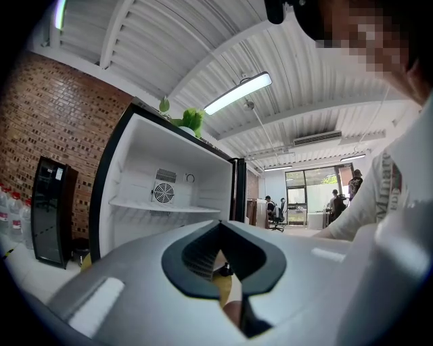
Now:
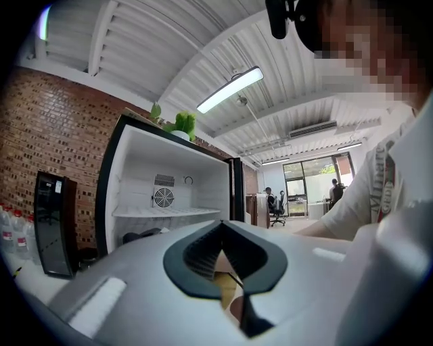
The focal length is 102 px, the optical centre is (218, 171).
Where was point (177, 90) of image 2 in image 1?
[185, 90]
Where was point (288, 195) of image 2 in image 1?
[288, 203]
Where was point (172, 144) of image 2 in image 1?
[179, 138]
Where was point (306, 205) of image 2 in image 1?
[306, 215]
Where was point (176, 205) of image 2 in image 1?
[175, 202]
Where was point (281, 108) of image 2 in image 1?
[287, 115]
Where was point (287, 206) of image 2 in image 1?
[286, 214]
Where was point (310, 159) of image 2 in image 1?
[313, 168]
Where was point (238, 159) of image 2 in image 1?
[242, 159]
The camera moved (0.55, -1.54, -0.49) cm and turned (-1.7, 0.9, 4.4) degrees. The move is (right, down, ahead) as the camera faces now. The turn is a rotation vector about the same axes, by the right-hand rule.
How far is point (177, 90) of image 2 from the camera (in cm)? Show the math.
Same point in image 1: (185, 90)
Lens distortion: too large to triangulate
Depth by eye ≈ 155.8 cm
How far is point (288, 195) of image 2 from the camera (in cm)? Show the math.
Same point in image 1: (288, 203)
Lens distortion: too large to triangulate
Depth by eye ≈ 388.0 cm
